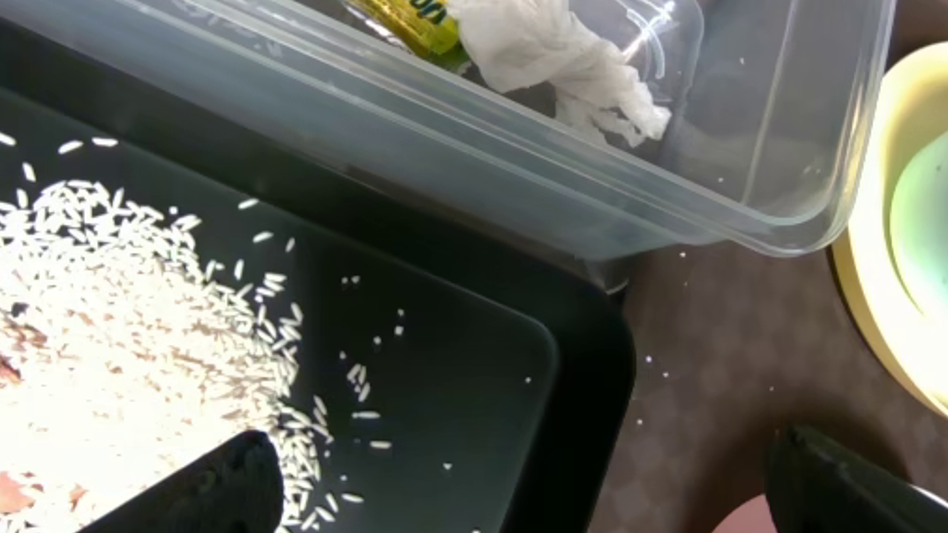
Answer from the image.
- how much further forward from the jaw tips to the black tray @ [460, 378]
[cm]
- About 9.8cm.
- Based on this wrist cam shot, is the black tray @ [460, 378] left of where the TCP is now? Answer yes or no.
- Yes.
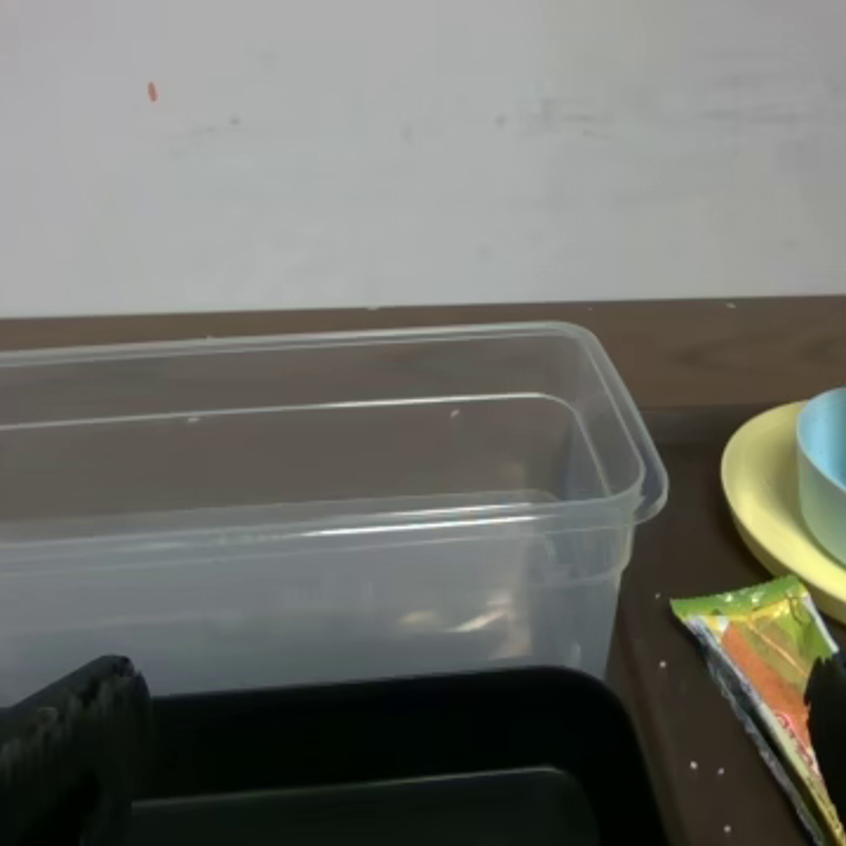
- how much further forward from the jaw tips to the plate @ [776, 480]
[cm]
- About 27.0cm.
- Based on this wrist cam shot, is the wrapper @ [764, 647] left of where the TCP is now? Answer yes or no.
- No.
